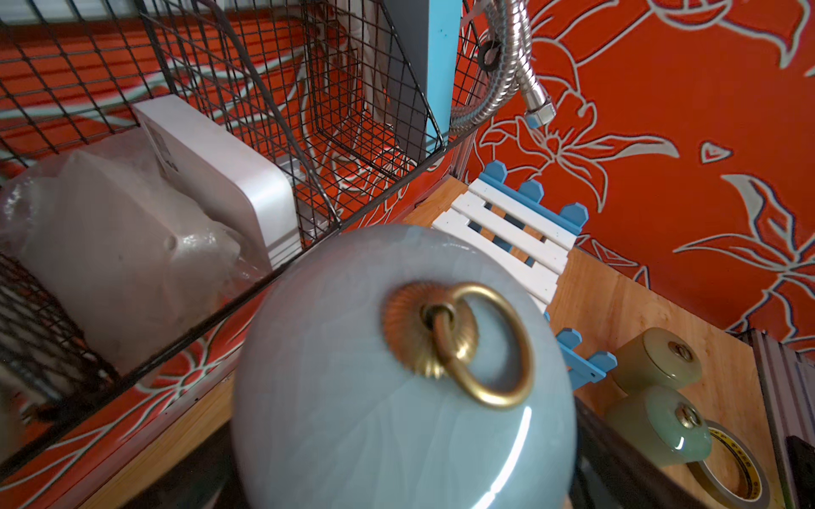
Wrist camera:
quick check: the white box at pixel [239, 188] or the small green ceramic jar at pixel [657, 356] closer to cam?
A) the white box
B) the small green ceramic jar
A
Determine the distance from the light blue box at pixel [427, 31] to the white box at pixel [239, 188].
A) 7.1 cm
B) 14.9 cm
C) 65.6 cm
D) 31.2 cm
B
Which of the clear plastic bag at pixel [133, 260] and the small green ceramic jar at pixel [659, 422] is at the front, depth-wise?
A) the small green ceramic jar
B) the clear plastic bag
B
